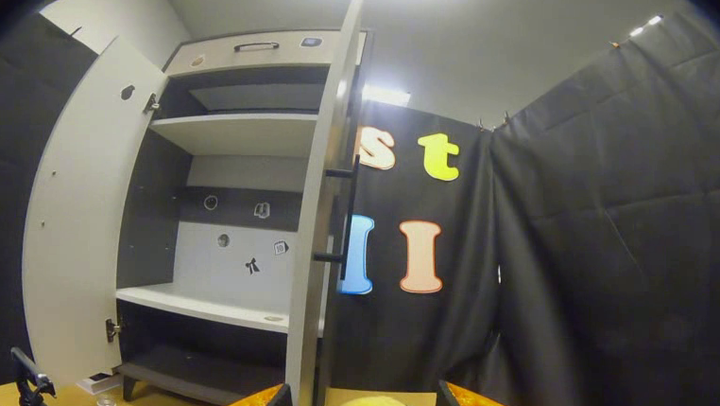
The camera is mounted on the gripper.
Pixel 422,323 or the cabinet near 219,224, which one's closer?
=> cabinet near 219,224
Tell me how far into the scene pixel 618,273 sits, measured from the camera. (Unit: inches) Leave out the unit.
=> 21.6
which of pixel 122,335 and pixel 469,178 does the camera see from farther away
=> pixel 469,178
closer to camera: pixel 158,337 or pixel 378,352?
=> pixel 158,337
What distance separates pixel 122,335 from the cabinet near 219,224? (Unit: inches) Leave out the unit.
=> 18.8
